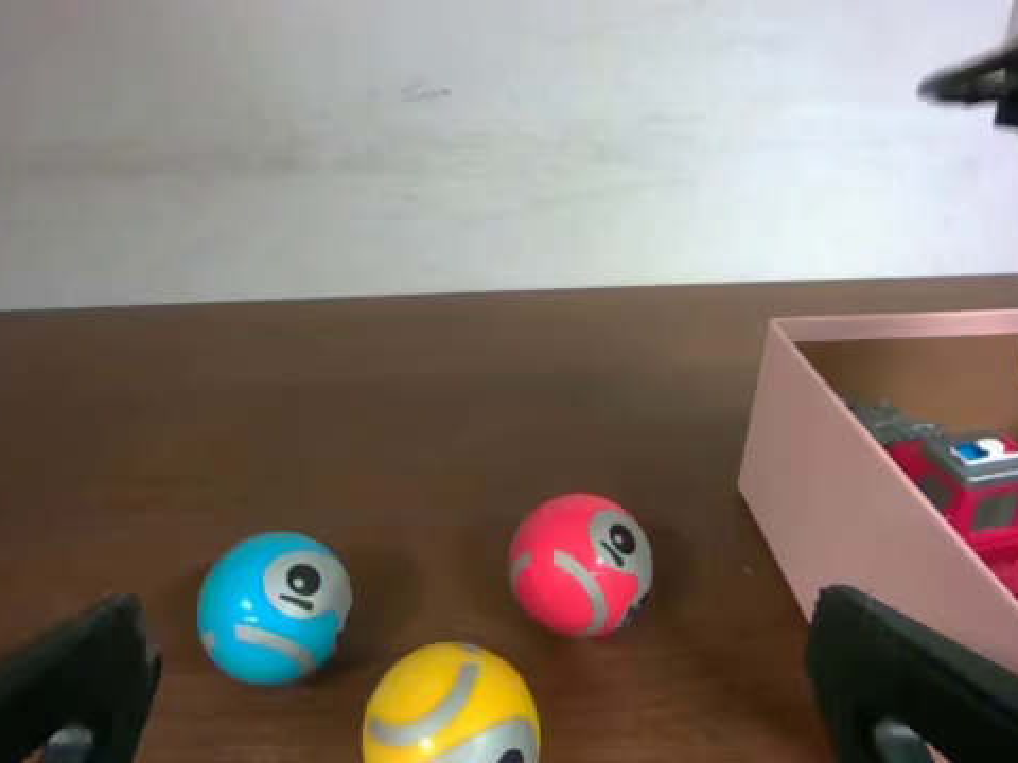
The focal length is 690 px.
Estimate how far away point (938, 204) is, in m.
0.588
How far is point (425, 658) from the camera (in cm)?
22.7
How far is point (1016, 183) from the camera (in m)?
0.579
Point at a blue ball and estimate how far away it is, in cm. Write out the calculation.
Position in the image: (276, 600)
Endpoints: (274, 533), (274, 683)
Span in pixels = 683 - 533 = 150 px
Physical span ~ 5.5 cm
Depth = focal length * physical span / span in pixels = 690 * 5.5 / 150 = 25.3 cm
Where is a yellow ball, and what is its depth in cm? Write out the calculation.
Position in the image: (450, 713)
Endpoints: (367, 703), (533, 703)
Span in pixels = 533 - 367 = 166 px
Physical span ~ 5.3 cm
Depth = focal length * physical span / span in pixels = 690 * 5.3 / 166 = 22.0 cm
